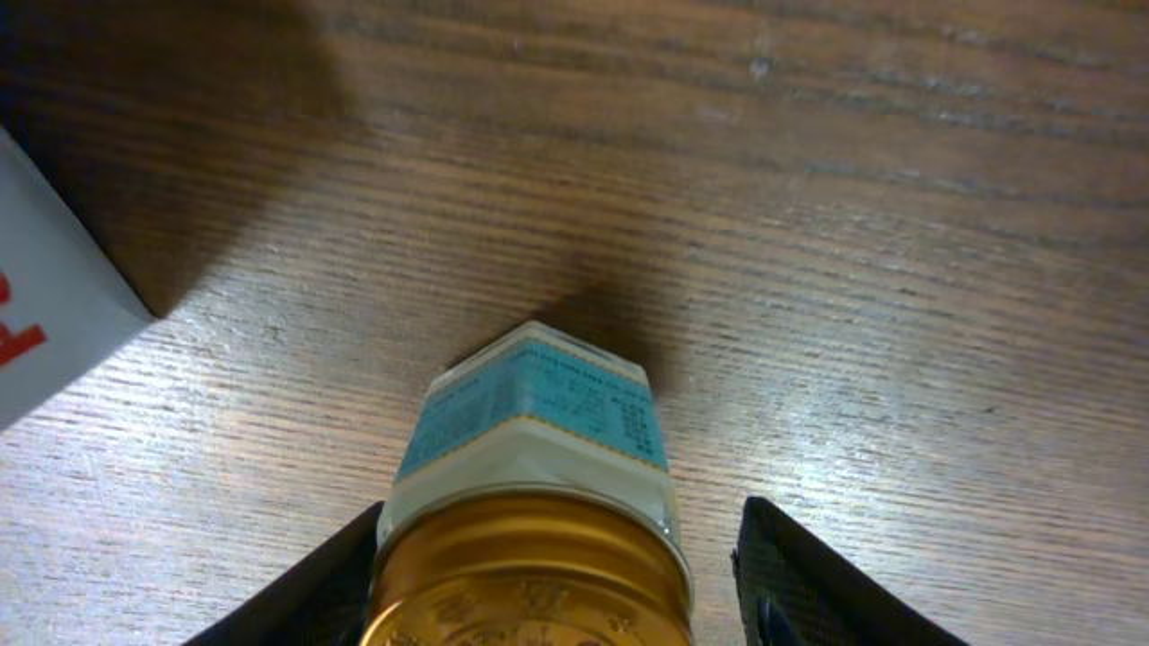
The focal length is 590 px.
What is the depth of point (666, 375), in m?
0.107
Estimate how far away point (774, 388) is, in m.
0.109
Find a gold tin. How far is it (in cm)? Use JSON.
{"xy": [535, 567], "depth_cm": 6.4}
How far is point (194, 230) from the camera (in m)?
0.095
